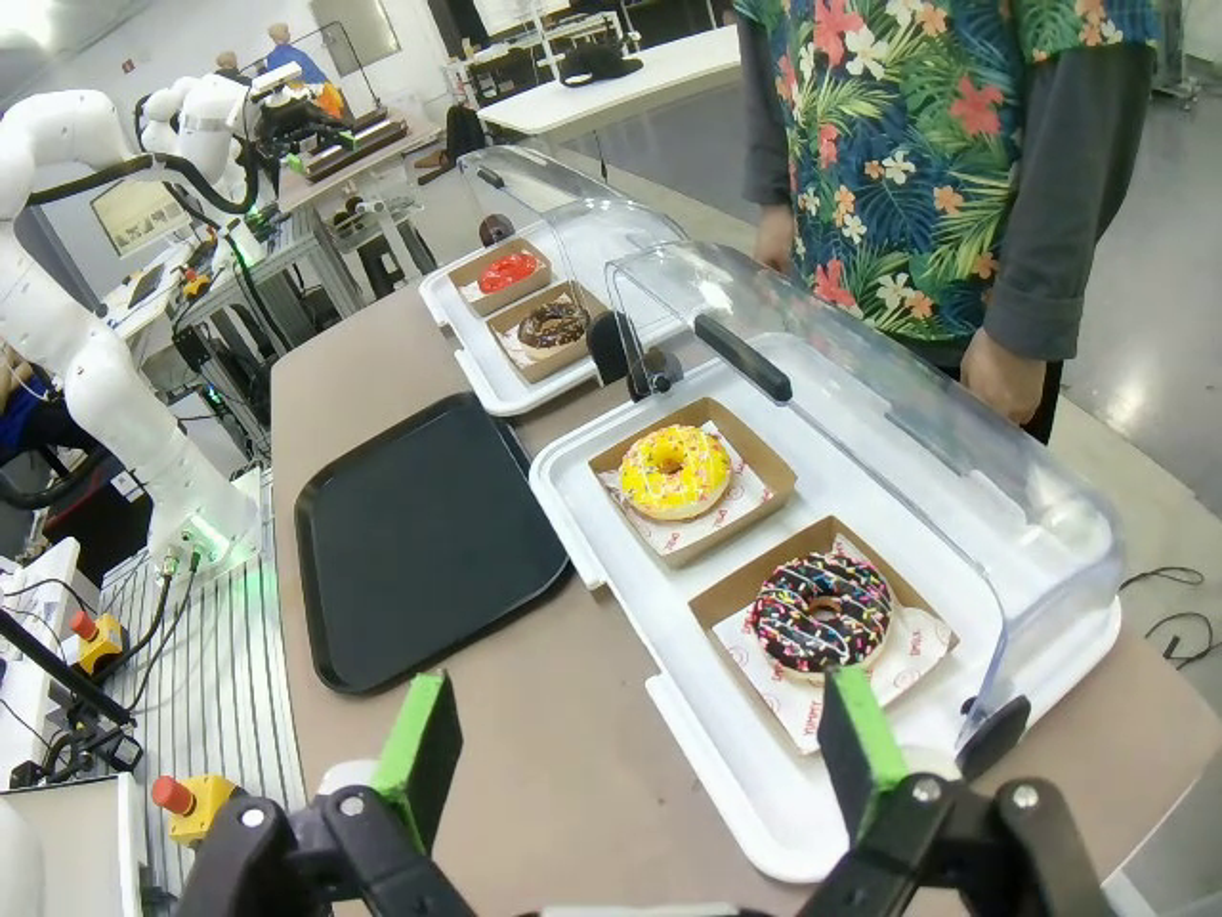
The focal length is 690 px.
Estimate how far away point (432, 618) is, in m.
0.581
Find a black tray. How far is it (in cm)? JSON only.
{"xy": [426, 539], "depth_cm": 65.3}
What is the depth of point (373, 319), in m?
1.058
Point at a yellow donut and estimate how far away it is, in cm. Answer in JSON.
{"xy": [676, 469], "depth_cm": 58.6}
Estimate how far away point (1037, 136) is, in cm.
42.3
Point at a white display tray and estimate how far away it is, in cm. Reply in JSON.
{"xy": [774, 797], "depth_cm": 38.4}
